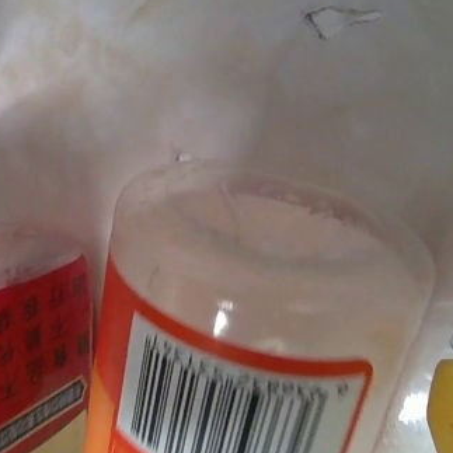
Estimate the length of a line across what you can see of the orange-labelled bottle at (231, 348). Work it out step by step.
Real size: about 5.1 cm
Opposite edges: (100, 332), (402, 370)
Size in pixels = sqrt((402 - 100)^2 + (370 - 332)^2) = 304 px
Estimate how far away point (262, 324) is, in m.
0.081
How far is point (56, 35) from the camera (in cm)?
17.1
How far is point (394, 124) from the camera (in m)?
0.120
